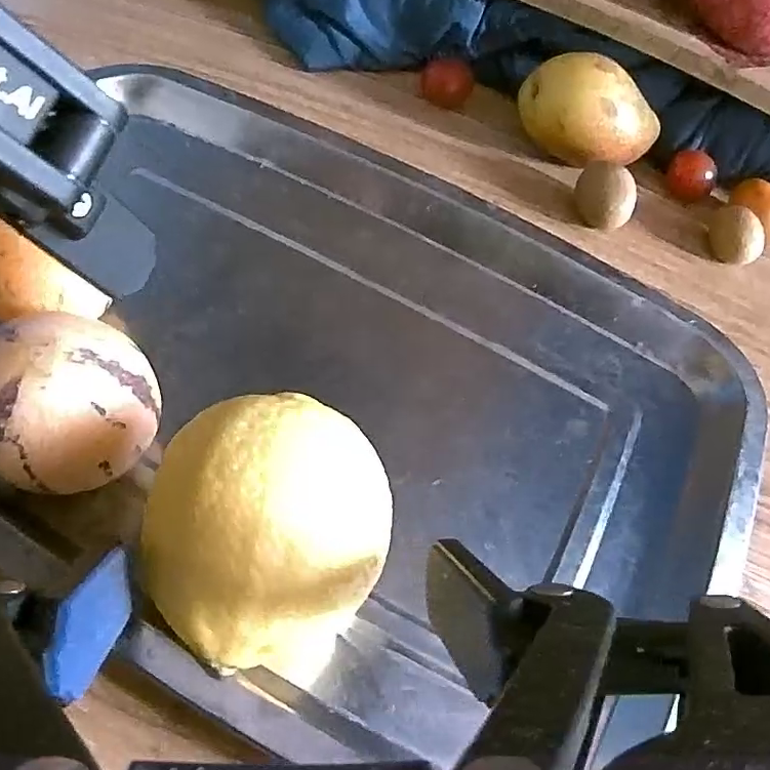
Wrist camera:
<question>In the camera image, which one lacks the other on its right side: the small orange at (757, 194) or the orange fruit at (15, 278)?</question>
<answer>The small orange</answer>
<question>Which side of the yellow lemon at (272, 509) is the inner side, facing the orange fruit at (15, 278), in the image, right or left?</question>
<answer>Left</answer>
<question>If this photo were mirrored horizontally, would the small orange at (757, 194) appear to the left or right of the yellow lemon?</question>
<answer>Left</answer>
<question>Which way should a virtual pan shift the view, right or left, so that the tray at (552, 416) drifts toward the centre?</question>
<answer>Right</answer>
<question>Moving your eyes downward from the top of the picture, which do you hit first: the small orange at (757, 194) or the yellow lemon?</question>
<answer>The small orange</answer>
